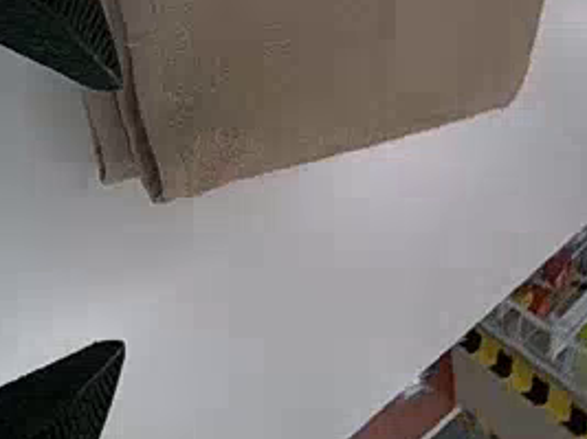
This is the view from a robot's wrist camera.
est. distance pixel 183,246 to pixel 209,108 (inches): 4.3
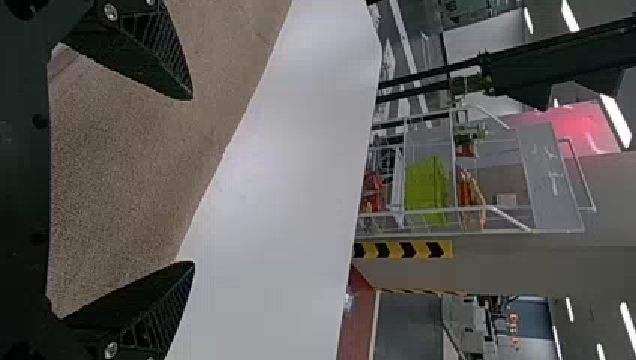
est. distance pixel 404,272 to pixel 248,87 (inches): 97.4
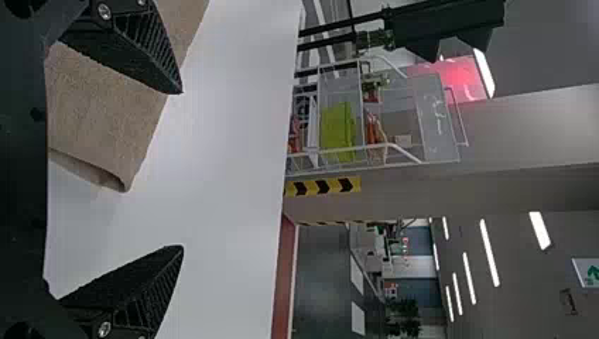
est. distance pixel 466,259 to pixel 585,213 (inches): 192.4
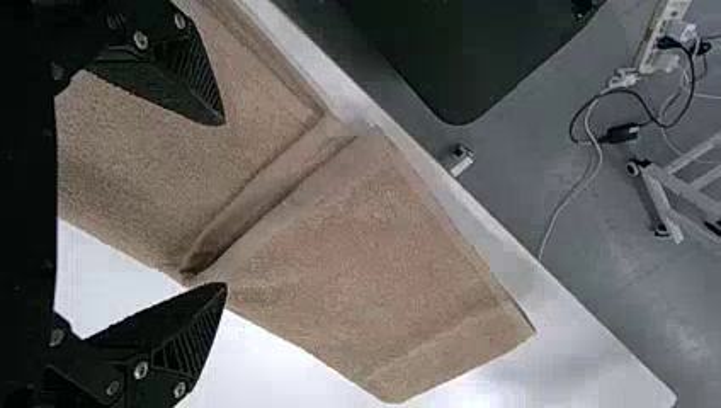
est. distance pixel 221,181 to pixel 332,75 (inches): 3.7
